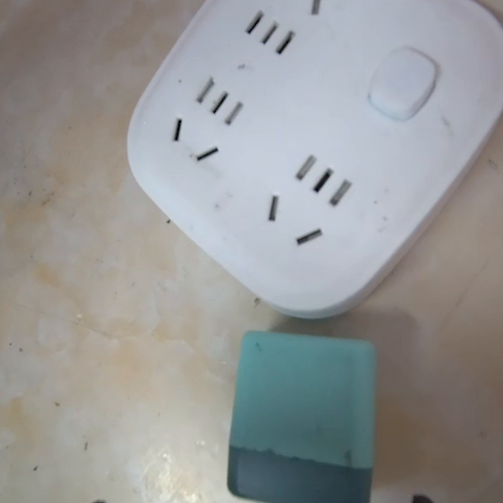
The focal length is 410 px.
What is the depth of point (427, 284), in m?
0.134
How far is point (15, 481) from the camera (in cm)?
16.8
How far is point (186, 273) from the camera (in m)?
0.158
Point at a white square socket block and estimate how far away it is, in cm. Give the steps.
Position in the image: (293, 153)
Edges: (189, 23), (442, 202)
Span in the image = sqrt((442 - 189)**2 + (202 - 23)**2) = 310 px
Physical span ~ 10.1 cm
Depth = focal length * physical span / span in the image = 410 * 10.1 / 310 = 13.4 cm
